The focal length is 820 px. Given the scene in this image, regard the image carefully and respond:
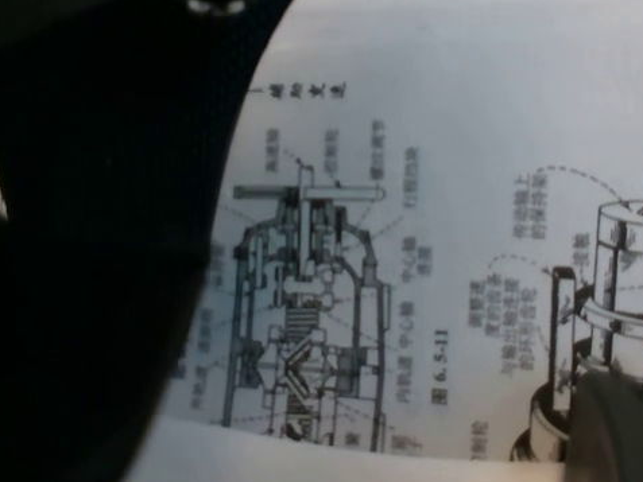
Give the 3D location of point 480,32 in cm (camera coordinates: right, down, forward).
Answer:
(3.2, -4.2, 16.5)

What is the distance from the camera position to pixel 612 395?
0.101 metres

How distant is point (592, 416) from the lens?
0.103m

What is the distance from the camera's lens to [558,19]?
16.2 centimetres

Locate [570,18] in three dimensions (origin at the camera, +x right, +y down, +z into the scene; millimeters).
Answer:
(49, -44, 162)

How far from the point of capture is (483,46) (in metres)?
0.164

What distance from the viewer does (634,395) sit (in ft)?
0.332

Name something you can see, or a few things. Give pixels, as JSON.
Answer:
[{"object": "printed page", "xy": [453, 234]}]

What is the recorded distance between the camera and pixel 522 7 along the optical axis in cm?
16.4

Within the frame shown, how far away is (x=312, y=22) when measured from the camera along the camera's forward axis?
0.570ft

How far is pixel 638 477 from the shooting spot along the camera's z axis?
0.258 ft
